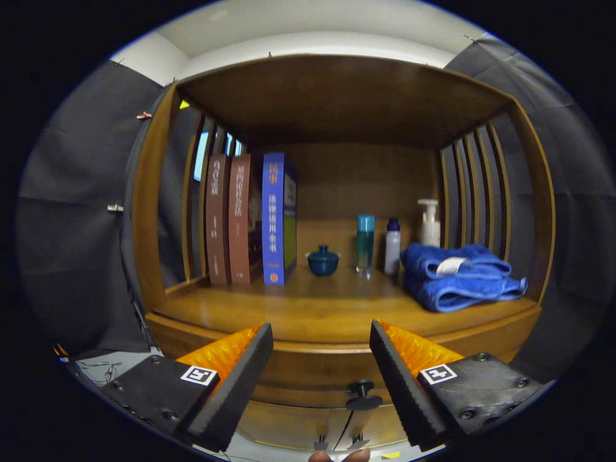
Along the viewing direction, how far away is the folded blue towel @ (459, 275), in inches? Roughly 8.2 in.
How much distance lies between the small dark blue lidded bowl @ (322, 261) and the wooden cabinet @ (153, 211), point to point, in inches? Roughly 12.3 in.
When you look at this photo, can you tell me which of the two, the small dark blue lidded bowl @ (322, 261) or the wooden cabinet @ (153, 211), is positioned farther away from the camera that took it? The small dark blue lidded bowl.
